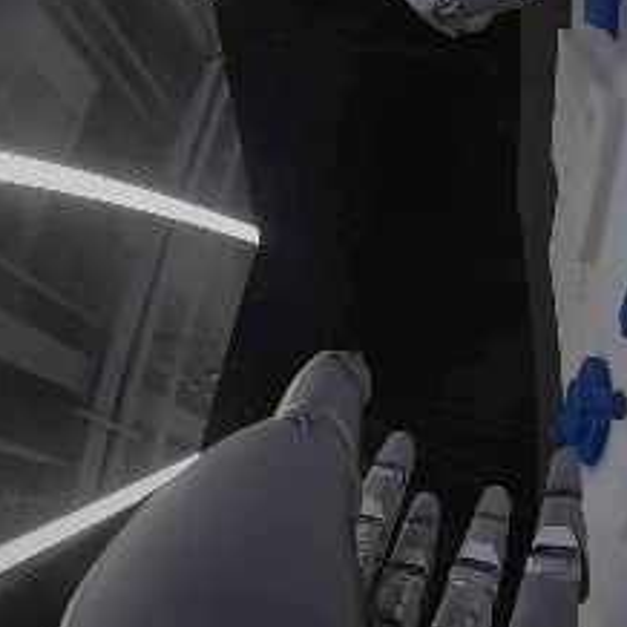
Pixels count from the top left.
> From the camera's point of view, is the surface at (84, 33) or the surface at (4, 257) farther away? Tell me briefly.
Probably the surface at (84, 33).
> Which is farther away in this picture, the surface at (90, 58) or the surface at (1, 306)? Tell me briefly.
The farther one is the surface at (90, 58).
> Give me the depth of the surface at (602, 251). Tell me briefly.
I'd say 22 centimeters.
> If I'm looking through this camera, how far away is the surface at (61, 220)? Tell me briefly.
Maybe 206 centimeters.
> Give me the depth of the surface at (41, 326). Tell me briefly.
Approximately 198 centimeters.
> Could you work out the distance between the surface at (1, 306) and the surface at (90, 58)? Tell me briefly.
Roughly 148 centimeters.
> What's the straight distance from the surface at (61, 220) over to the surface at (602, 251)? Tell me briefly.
The distance is about 254 centimeters.
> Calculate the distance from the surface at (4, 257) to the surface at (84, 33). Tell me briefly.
Close to 137 centimeters.
